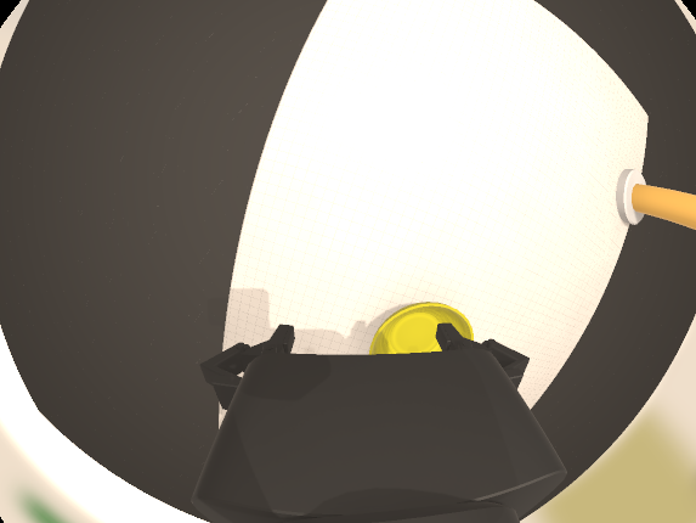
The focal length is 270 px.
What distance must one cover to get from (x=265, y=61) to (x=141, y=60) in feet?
2.260

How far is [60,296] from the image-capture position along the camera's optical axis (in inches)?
42.40

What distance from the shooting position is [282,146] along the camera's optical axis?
0.250 meters

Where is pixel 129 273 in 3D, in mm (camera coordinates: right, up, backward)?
(-1104, -45, -1026)

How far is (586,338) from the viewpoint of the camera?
1.147m

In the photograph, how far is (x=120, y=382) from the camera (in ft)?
4.137

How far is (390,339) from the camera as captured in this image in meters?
0.308

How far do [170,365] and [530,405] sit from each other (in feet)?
5.248

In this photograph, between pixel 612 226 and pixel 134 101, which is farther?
pixel 134 101

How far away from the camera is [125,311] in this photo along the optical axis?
3.578 feet

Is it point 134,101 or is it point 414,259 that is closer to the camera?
point 414,259

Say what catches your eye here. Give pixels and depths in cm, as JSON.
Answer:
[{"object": "bowl", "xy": [417, 329], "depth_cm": 30.4}]

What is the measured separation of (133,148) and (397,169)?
1263mm

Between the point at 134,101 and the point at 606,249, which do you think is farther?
the point at 134,101

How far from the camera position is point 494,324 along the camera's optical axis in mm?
309

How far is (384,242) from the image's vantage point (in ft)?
0.914

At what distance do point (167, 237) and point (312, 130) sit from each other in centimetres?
105.5

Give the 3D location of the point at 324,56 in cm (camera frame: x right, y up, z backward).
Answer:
(-2.5, 21.5, -22.1)
